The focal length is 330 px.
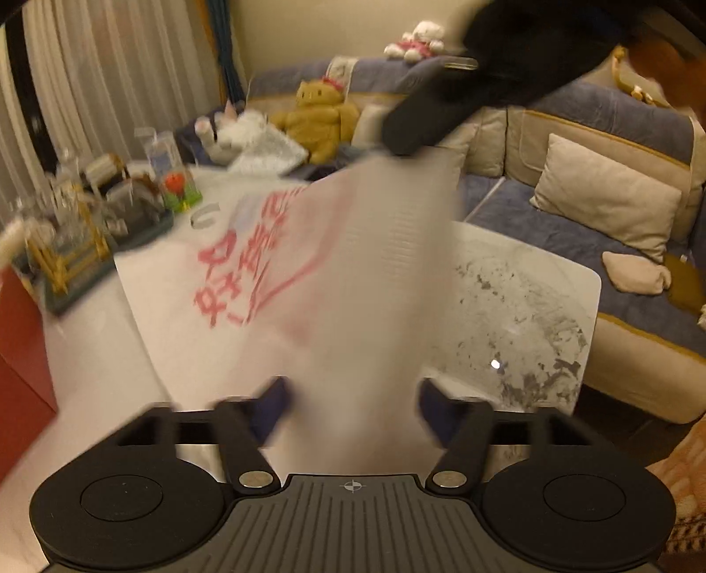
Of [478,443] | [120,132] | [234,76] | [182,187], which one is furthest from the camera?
[234,76]

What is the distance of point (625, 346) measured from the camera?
54.2cm

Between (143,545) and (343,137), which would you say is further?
(343,137)

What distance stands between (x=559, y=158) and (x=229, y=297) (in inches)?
41.45

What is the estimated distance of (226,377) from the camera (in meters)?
0.230

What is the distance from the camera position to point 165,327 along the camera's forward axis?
27.9 cm

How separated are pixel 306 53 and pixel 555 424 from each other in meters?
2.090

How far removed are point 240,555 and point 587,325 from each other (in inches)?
10.80

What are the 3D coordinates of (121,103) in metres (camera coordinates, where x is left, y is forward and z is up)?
(1.383, 1.319, 1.216)

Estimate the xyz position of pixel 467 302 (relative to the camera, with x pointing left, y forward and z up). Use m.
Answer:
(-0.092, 0.253, 0.003)

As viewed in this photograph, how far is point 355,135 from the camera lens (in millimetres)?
1254

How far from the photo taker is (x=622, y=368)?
1.789ft

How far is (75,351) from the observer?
27.1 cm

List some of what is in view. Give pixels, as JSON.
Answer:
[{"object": "bag", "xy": [344, 273]}]

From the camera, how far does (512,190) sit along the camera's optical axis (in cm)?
101.1

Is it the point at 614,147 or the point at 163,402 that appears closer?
the point at 163,402

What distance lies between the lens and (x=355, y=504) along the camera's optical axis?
2.09 inches

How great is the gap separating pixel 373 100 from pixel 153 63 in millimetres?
1484
